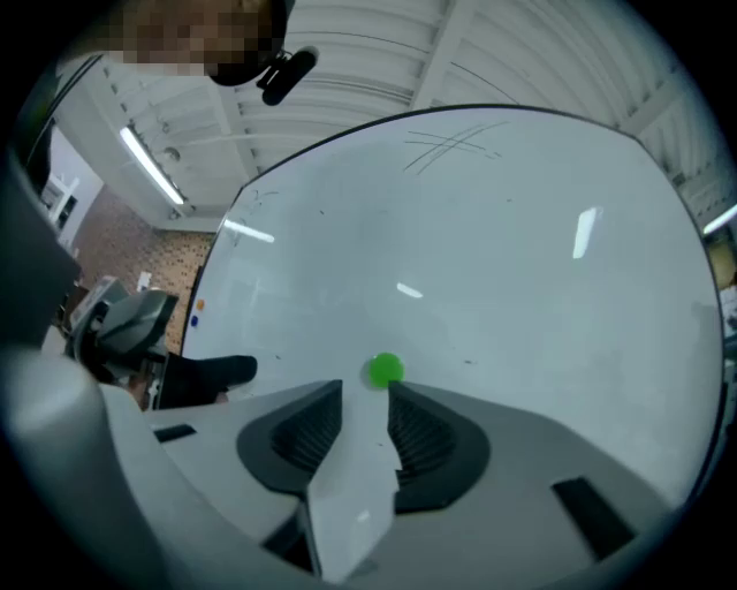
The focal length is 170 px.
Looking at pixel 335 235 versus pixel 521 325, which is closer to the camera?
pixel 521 325

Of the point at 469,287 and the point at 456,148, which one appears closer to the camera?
the point at 469,287

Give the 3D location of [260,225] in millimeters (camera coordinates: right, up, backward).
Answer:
(-225, 145, -320)

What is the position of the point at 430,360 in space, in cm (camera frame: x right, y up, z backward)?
(5.4, -5.7, -14.0)

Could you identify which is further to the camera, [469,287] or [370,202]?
[370,202]

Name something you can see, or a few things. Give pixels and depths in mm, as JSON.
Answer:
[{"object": "magnet", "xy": [385, 369], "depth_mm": 145}]

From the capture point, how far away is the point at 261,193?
387mm

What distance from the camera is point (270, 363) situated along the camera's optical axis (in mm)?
200

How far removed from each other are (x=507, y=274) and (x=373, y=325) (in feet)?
0.446

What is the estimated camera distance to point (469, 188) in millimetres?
174

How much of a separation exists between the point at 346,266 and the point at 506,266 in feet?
0.549

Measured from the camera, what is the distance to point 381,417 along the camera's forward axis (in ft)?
0.451

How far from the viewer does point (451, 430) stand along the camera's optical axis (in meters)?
0.053

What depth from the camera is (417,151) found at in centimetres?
22.4

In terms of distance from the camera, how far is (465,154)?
0.190m

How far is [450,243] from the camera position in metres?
0.164

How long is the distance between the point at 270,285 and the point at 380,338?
188mm

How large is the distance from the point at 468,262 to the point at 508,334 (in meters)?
0.075
